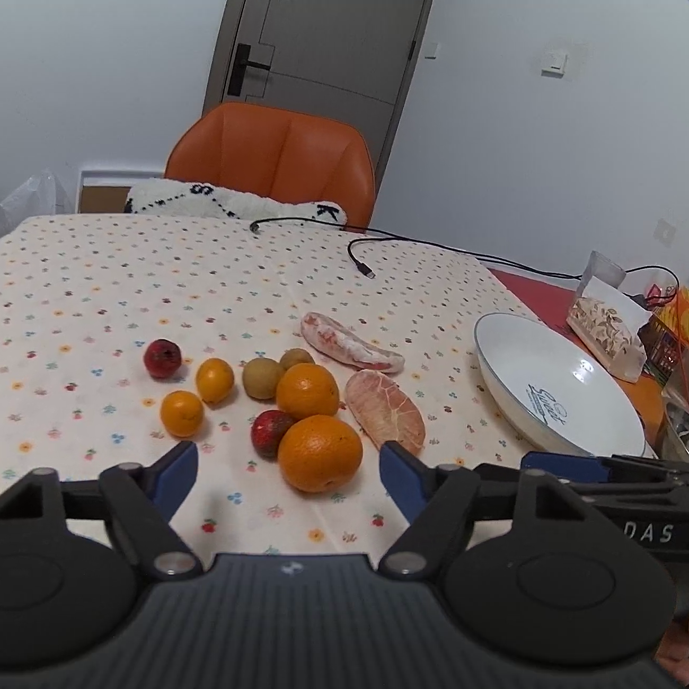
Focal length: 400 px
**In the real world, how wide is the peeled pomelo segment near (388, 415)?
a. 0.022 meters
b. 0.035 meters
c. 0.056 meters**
b

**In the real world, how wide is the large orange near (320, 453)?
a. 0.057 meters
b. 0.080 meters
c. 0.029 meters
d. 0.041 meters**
d

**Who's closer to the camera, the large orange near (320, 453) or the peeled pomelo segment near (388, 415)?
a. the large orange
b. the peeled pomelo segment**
a

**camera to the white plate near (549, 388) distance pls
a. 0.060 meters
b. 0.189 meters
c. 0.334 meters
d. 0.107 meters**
c

